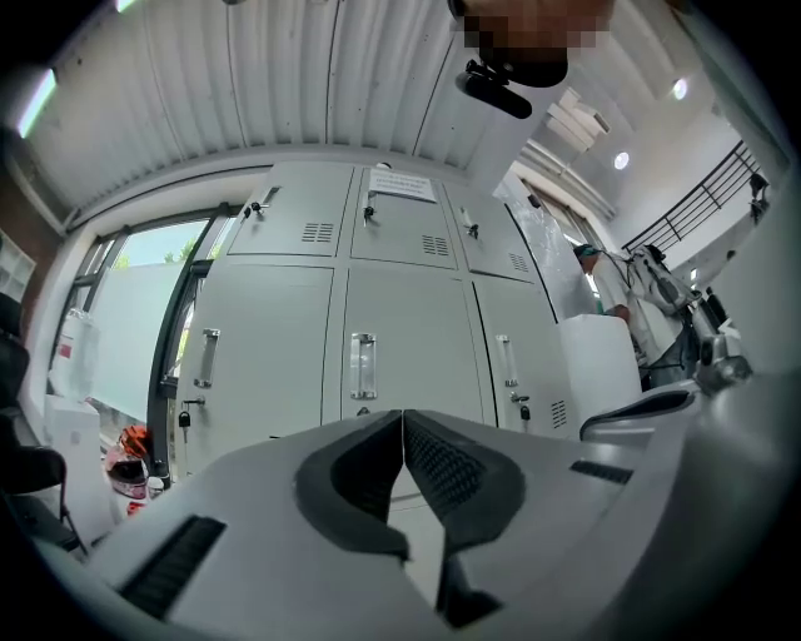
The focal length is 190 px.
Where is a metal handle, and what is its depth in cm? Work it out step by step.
Pixel: (364, 367)
Edges: (362, 333), (362, 399)
Apparent size = 399 - 333 = 66 px
True size ≈ 11.0 cm
Distance = focal length * true size / apparent size = 190 * 11.0 / 66 = 31.7 cm
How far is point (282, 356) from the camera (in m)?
0.28
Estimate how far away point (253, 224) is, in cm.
36.3
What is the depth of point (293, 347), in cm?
29.4
